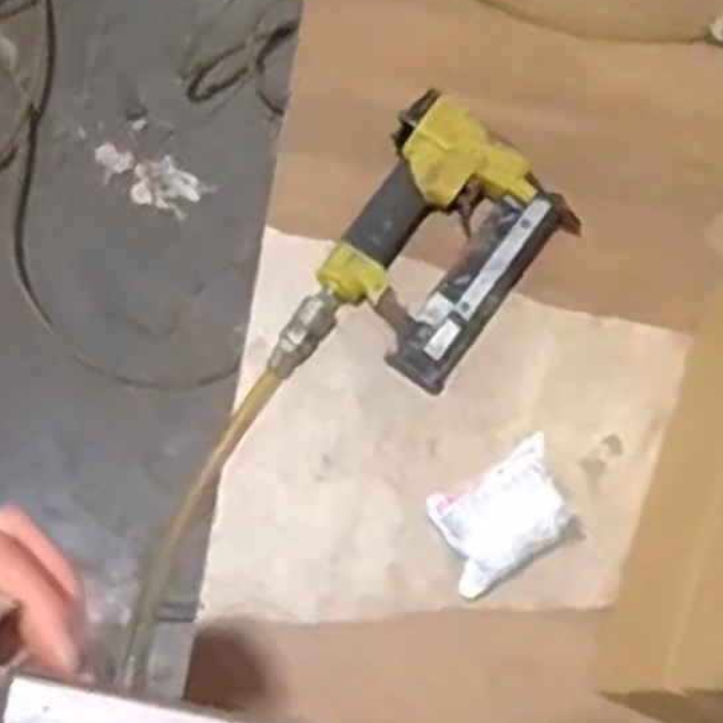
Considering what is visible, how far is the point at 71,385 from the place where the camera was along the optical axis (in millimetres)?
1328

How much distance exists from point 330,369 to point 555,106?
326 millimetres

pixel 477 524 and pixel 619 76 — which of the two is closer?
pixel 477 524

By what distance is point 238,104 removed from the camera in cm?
149.5

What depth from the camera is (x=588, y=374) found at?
0.792 metres

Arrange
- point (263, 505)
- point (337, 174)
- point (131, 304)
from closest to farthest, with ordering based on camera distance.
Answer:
point (263, 505) < point (337, 174) < point (131, 304)

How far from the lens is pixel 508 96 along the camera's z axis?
2.996ft

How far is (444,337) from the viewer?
2.502ft

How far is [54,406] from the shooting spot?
1.323 metres

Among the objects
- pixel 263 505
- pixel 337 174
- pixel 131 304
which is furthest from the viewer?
pixel 131 304

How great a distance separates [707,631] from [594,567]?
80 mm

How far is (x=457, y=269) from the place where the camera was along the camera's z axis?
0.778 metres

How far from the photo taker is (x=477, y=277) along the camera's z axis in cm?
77.7

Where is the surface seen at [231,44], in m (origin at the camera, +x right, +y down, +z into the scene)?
(-0.185, -0.452, 1.500)

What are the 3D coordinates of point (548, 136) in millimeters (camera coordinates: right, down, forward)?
(154, -187, 906)

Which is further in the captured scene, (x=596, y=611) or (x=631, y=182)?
(x=631, y=182)

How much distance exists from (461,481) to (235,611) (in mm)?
175

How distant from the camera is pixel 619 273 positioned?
2.896 feet

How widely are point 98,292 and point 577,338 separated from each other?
0.736m

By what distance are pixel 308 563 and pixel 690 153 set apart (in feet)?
1.503

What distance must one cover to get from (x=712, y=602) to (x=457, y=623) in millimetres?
169

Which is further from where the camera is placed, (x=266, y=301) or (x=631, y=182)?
(x=631, y=182)

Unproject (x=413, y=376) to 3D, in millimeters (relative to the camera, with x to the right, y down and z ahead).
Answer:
(36, 10, 763)
